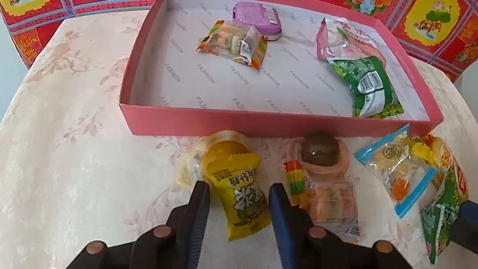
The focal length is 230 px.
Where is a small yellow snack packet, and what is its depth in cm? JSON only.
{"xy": [231, 174], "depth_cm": 11.4}
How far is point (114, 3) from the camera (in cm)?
21.7
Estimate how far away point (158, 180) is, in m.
0.128
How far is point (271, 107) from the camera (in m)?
0.168
